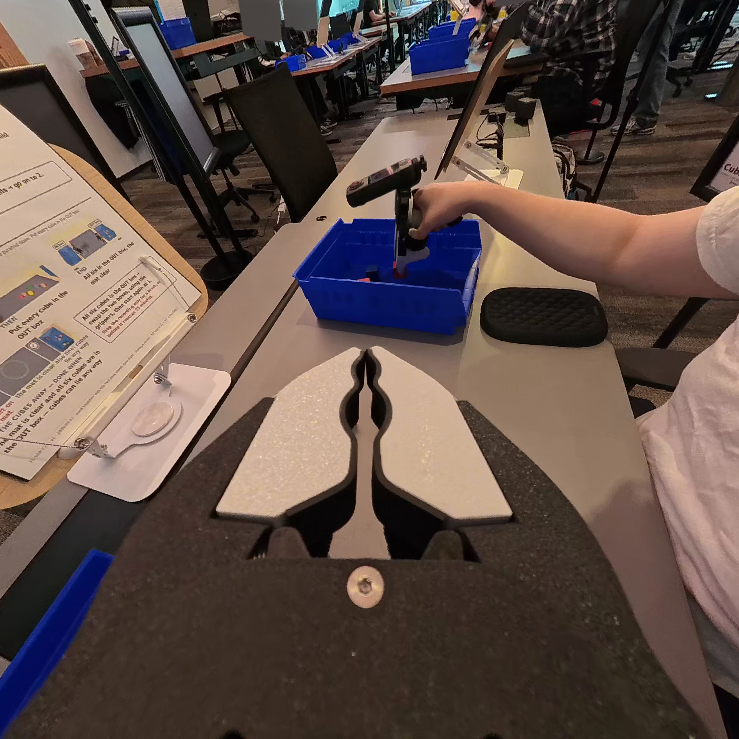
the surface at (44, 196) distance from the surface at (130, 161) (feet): 18.2
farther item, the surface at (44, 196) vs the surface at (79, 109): surface at (79, 109)
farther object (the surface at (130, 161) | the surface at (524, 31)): surface at (130, 161)
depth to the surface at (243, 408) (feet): 1.6
